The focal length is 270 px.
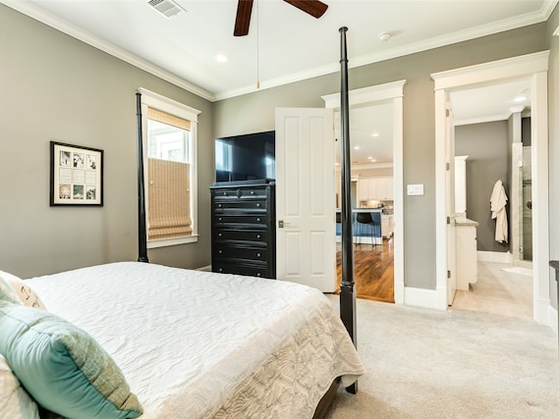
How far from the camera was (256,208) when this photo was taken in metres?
3.32

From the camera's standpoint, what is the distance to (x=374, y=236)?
25.5ft

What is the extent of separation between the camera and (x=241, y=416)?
756mm

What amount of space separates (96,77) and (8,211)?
1524mm

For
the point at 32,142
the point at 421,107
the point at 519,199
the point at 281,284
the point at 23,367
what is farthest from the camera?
the point at 519,199

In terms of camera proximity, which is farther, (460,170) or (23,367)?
(460,170)

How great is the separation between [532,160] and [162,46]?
3.86 m

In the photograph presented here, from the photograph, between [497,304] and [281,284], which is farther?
[497,304]

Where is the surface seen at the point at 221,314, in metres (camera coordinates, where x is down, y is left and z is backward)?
(0.42, 0.23, -1.10)

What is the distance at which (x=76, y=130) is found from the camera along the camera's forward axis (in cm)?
263

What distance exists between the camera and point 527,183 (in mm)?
4582

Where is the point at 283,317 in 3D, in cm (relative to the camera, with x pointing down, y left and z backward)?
(43, -2, -109)

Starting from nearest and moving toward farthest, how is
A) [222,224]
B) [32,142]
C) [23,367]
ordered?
[23,367]
[32,142]
[222,224]

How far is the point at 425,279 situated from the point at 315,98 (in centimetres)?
249

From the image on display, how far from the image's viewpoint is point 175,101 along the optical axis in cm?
364

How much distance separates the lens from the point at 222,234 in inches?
139

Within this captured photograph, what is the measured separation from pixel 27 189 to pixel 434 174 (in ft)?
12.4

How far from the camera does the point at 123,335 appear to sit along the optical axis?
0.93m

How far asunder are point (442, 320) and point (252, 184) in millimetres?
2400

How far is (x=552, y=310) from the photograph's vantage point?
2.35m

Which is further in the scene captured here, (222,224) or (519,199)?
(519,199)

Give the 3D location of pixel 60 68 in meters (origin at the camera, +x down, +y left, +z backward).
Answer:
(-1.30, 2.01, -2.53)

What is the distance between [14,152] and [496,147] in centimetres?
693
